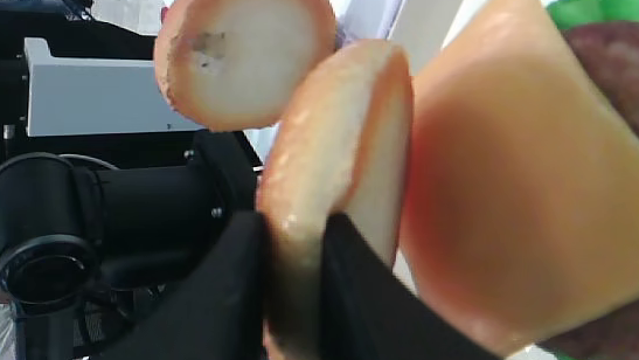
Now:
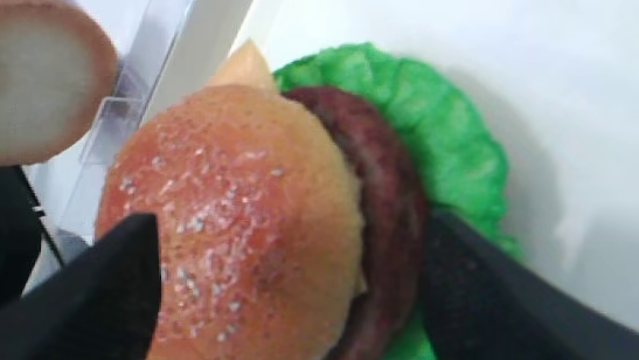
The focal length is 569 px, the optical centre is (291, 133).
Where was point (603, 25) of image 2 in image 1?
out of view
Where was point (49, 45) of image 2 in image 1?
[276, 11]
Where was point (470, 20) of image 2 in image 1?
out of view
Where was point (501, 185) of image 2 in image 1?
out of view
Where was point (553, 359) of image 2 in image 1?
on the gripper
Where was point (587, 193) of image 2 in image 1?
out of view
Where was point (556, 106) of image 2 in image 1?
out of view
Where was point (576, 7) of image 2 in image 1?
out of view
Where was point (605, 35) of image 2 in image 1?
out of view
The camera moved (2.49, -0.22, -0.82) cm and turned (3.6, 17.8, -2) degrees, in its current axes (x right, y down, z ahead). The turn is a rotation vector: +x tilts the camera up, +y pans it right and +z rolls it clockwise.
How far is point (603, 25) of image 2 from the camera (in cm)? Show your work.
Same point in image 1: out of view, so can't triangulate
Depth by eye: about 15.4 cm
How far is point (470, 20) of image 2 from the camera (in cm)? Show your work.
Same point in image 1: out of view, so can't triangulate
Depth by eye: about 18.0 cm
